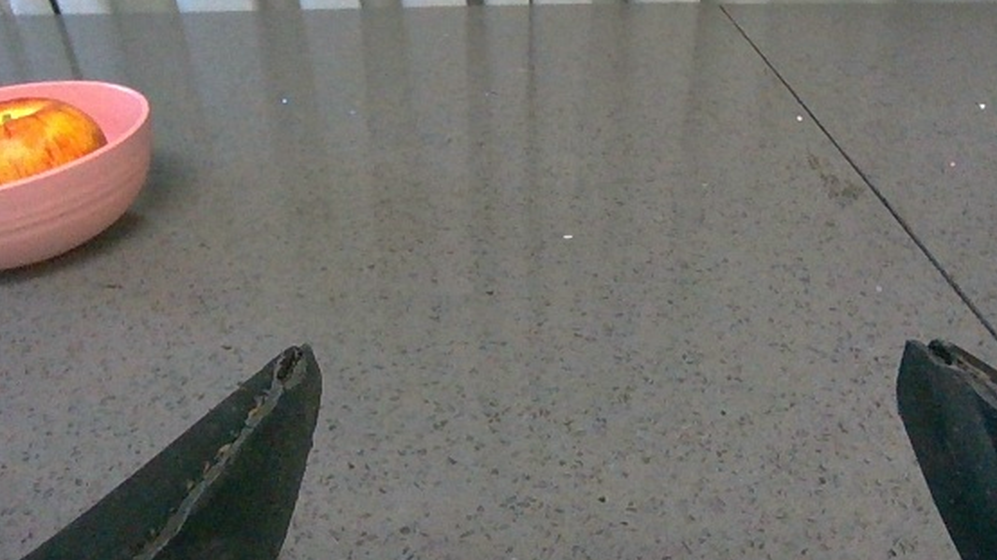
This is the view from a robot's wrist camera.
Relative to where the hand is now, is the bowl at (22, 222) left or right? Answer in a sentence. Aligning the TCP with the bowl requires a shift to the left.
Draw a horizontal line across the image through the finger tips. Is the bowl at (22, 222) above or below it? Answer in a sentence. In the image, the bowl at (22, 222) is above the finger tips.
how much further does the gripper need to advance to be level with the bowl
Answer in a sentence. The bowl lies ahead of the gripper tips, along the gripper axis, by 17.0 centimeters.
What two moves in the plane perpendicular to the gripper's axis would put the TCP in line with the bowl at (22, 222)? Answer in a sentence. To center the bowl at (22, 222) on the tool axis, the gripper moves 21.6 centimeters left and 8.4 centimeters down.
